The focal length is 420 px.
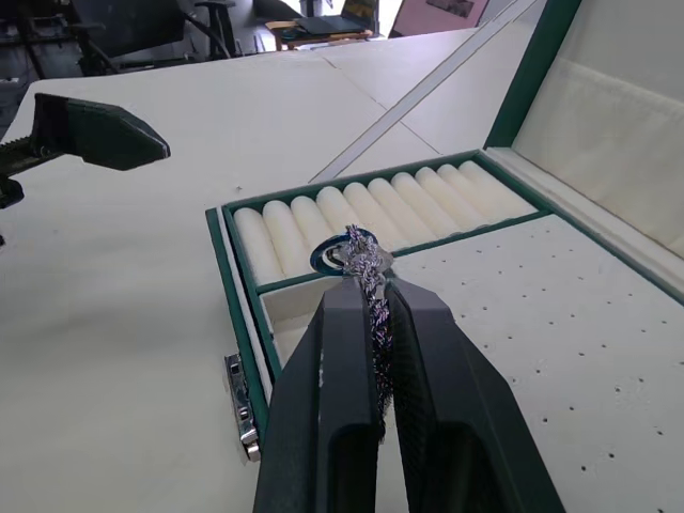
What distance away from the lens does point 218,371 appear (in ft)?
0.692

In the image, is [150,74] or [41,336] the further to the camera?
[150,74]

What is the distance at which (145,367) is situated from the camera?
0.700 ft

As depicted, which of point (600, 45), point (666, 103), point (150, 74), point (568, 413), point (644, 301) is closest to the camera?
point (568, 413)

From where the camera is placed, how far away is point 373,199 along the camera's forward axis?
22.0 centimetres

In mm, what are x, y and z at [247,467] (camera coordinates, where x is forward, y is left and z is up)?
(173, 39, -88)

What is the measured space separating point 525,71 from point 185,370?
24.3 centimetres

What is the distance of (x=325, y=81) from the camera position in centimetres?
54.0

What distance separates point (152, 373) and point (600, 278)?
21.1cm

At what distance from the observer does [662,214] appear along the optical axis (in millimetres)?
183

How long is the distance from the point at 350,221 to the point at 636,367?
0.127m

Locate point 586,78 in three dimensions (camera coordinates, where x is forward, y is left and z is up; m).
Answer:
(0.209, -0.125, 0.090)

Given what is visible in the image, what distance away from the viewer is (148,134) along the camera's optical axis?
18.2 cm

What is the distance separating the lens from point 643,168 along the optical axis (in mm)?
188

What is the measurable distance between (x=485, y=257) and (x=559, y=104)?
4.32 inches

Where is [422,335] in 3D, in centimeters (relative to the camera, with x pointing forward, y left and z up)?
(7.2, -1.4, -1.4)

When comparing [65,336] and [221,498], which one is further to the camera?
[65,336]

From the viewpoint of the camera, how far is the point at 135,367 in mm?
213

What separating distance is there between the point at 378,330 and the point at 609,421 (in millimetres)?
86

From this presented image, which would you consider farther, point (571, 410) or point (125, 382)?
point (125, 382)

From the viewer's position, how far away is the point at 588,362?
13.7cm

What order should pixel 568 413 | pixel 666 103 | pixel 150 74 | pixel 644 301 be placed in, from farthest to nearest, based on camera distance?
pixel 150 74
pixel 666 103
pixel 644 301
pixel 568 413

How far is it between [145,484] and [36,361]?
0.100 metres
